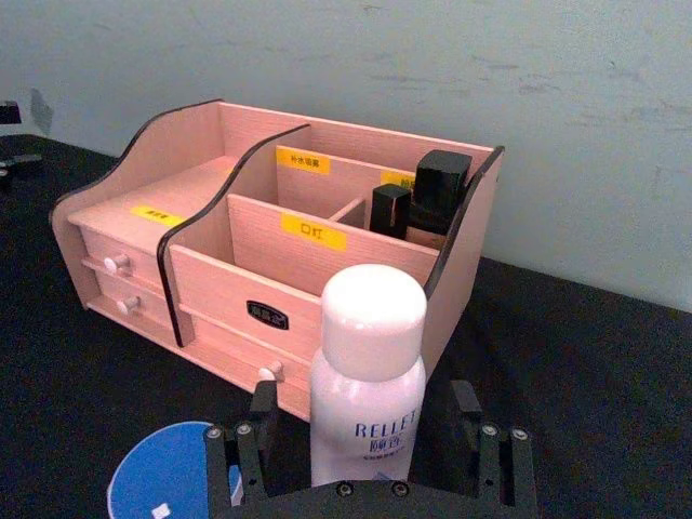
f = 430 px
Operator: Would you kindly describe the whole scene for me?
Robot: A light wooden desktop organizer with drawers, dark-edged panels and yellow labels stands on a black surface in front of a pale wall. Two black items sit in one of its compartments. A white bottle with a white cap is in front of it between the gripper's jaws, and a round blue object lies to the left.
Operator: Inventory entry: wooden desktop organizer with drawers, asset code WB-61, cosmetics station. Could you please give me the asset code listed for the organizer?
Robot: WB-61
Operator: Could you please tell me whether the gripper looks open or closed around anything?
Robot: The gripper's jaws are apart, with a white bottle between them.
Operator: Give the depth of the bottle at pixel (368,384) relative to the camera. No need to be exact. Say it as you would aloud.
Robot: fourteen centimetres
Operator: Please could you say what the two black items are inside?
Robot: The wooden organizer
